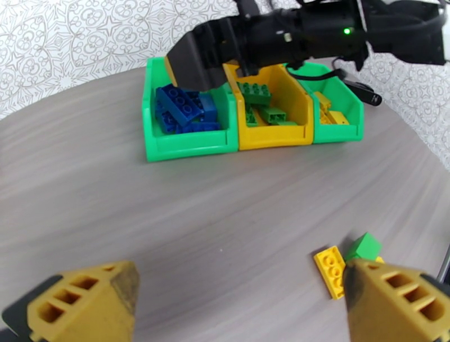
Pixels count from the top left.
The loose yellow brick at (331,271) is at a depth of 23.9 centimeters.
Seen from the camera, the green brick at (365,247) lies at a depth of 24.3 centimeters.
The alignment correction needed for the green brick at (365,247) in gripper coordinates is 15.9 centimeters right and 11.9 centimeters down.
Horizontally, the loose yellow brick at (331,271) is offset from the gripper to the right.
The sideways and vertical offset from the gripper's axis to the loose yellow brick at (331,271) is 11.1 centimeters right and 13.9 centimeters down.
